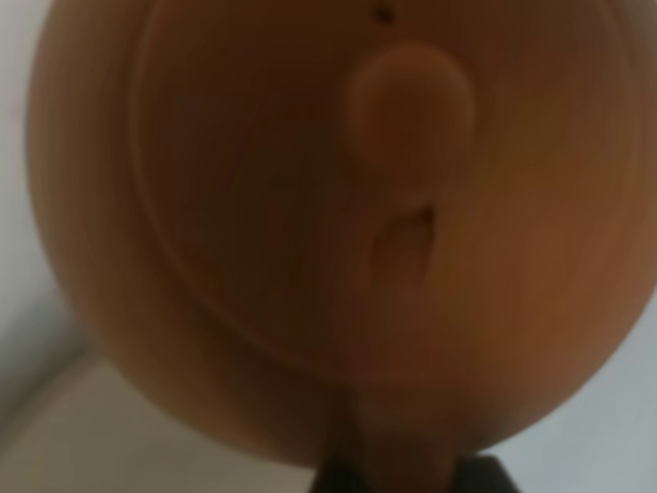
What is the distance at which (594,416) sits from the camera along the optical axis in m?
0.351

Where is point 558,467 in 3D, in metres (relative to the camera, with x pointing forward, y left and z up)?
(0.347, -0.086, -0.082)

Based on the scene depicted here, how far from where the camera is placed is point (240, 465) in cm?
23.1

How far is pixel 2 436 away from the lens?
0.642ft

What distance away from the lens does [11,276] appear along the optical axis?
0.186 metres

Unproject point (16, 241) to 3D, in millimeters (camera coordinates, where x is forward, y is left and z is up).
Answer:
(185, 60, 1)

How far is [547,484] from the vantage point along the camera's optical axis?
34.6cm

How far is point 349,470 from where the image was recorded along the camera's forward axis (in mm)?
111

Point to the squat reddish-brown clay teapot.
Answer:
(354,171)

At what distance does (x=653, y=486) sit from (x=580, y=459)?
72mm

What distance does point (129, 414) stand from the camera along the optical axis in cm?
20.5

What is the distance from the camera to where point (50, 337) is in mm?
196
